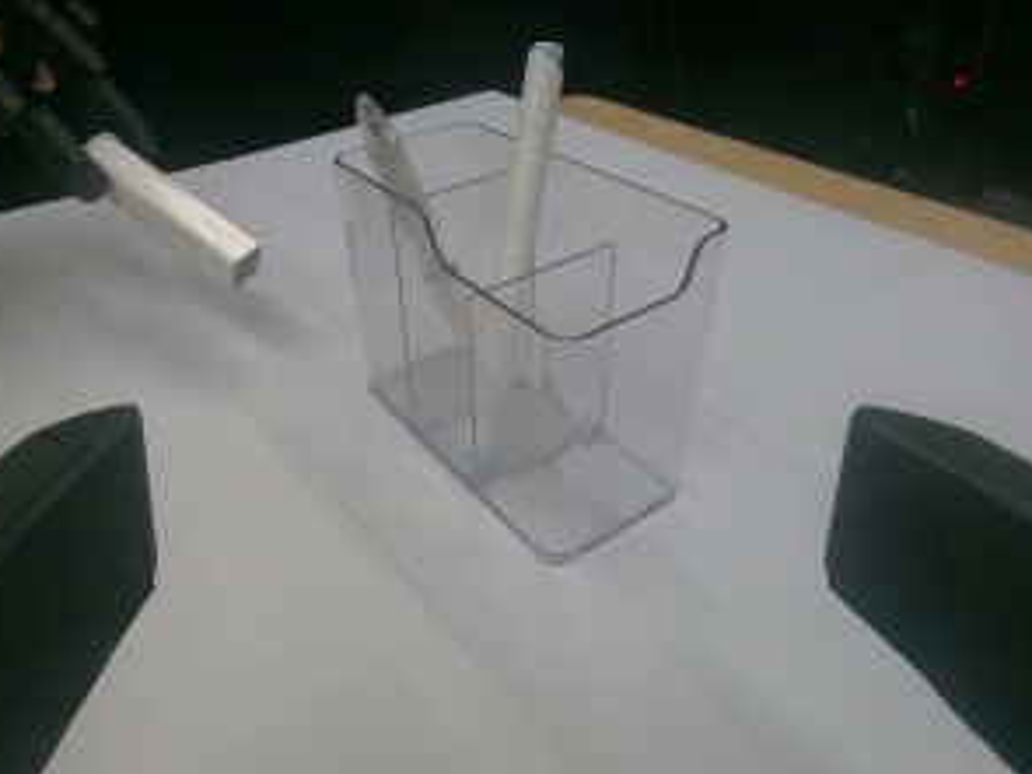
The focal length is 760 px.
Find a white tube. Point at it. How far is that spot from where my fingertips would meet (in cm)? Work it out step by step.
Where the fingertips would meet: pixel (469, 447), depth ≈ 11.2 cm
White tube: pixel (169, 211), depth ≈ 33.4 cm
Forward = object depth - fingertip depth = 33.4 - 11.2 = 22.2 cm
Right of the fingertips ≈ -11.4 cm
Down from the fingertips ≈ -8.7 cm
Total distance = √(forward² + right² + down²) = √(22.2² + (-11.4)² + (-8.7)²) = 26.4 cm
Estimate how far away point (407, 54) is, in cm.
111.9
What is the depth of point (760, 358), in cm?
32.5
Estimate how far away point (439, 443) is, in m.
0.281
